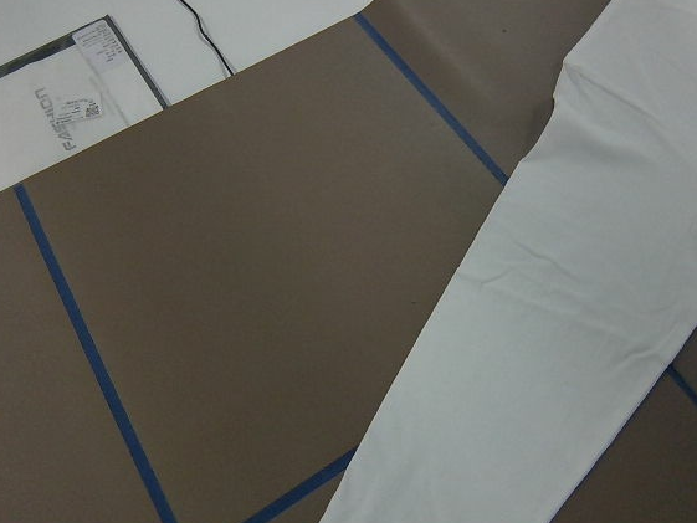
What is the distance between point column 447, row 61 and point column 97, row 128, measured point to point, in mm? A rough figure will do. Just the number. 440
Distance between point column 450, row 24 and point column 308, row 345 please
Answer in mm. A rough figure will do. Just the number. 392
From the camera, how far is point column 308, row 345, in mm? A rough figure will do. Just the number. 493
Depth reading at point column 97, row 128, in mm? A rough figure will do. Just the number. 735
Tell me the distance between the camera and point column 323, row 134. Answer in mm. A rough figure will do. Just the number. 585
How much distance separates the camera from point column 447, row 61, in mm? A rough figure will do. Just the number. 616
Depth reading at point column 450, row 24, in mm? A rough figure will do. Just the number. 637
